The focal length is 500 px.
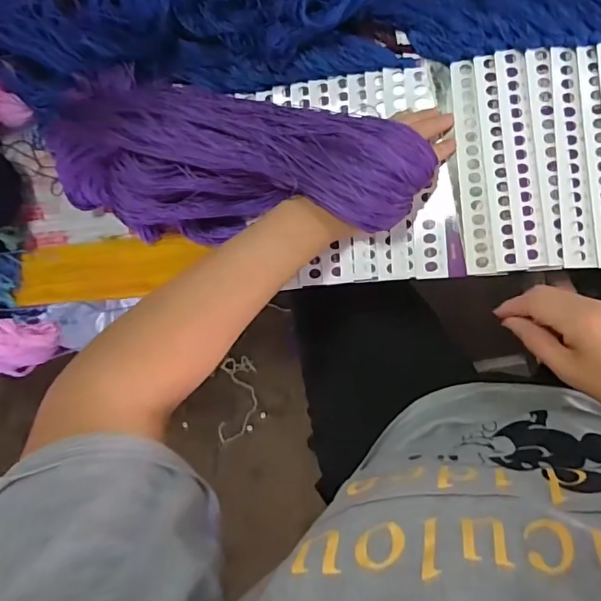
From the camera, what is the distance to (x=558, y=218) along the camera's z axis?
41.5cm

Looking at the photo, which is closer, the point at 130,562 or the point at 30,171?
the point at 130,562

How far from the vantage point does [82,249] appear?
0.617 metres

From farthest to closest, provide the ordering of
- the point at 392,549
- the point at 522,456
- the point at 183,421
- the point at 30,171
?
the point at 183,421, the point at 30,171, the point at 522,456, the point at 392,549

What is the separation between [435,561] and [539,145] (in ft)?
1.152

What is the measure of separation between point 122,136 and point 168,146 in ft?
0.169

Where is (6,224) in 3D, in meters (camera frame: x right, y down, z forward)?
(-0.315, -0.094, 0.605)

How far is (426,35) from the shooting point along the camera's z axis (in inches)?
17.25

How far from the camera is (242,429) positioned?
128.7 cm

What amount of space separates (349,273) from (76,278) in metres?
0.330

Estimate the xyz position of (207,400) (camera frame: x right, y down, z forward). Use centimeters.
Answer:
(-20.0, 21.8, 129.1)

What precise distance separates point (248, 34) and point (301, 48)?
53 millimetres

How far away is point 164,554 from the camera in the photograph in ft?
0.948

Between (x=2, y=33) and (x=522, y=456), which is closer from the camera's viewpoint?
(x=522, y=456)

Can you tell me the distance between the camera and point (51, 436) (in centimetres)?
35.9

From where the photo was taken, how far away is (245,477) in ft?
4.363

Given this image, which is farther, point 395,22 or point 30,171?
point 30,171

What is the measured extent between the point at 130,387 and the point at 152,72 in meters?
0.349

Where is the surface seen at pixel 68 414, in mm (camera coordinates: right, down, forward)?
(-143, 67, 368)

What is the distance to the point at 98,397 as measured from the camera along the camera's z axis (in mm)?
378

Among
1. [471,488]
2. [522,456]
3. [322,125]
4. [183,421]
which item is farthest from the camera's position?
[183,421]

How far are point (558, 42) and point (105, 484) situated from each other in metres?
0.486

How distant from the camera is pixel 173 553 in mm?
291
